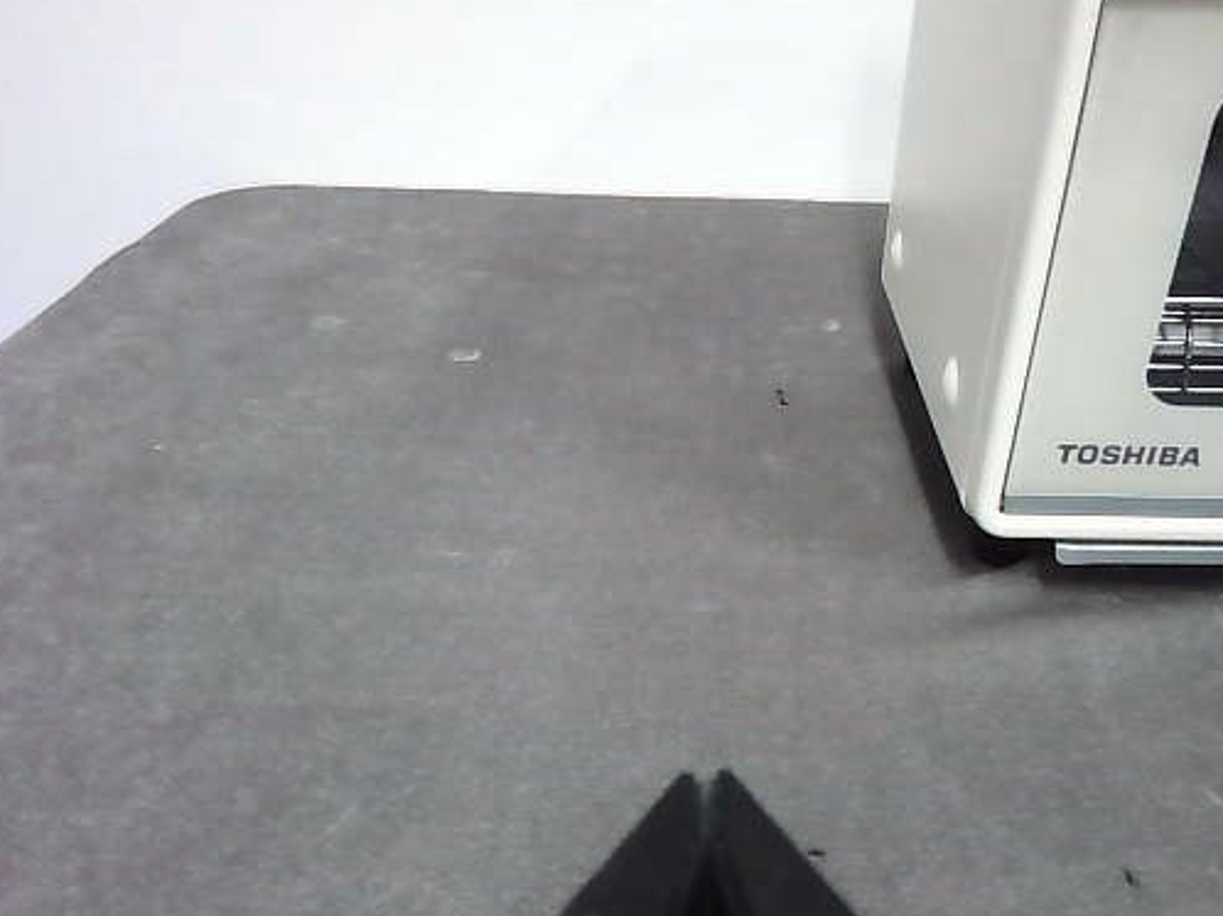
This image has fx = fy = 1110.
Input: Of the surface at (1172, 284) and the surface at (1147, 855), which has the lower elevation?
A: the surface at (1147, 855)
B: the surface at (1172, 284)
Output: A
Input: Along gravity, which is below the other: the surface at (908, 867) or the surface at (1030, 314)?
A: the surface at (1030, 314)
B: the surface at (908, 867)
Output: B
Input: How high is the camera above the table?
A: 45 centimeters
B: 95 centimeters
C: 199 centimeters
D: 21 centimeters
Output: D
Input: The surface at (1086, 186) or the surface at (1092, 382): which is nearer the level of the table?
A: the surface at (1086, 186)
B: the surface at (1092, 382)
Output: B
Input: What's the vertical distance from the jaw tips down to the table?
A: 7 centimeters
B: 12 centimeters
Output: B
